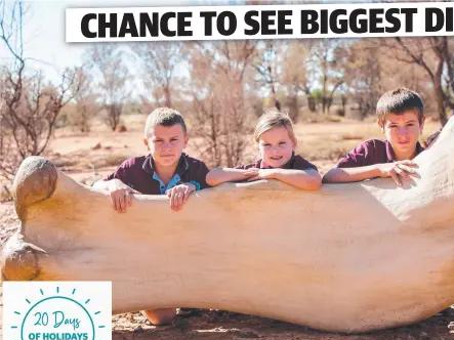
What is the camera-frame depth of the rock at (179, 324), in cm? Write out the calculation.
Edge pixels: (170, 324), (189, 324)
True size parallel to the image plane ~ 9.0 cm
Size in the image = 189 - 170 = 19 px
Focal length ~ 680 px
Depth = focal length * true size / size in the image = 680 * 9.0 / 19 = 322.1 cm
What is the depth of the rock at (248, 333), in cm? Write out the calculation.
Edge pixels: (237, 333), (258, 335)
True size parallel to the image plane ~ 9.9 cm
Size in the image = sqrt((258 - 237)**2 + (335 - 333)**2) = 21 px
Depth = focal length * true size / size in the image = 680 * 9.9 / 21 = 320.6 cm
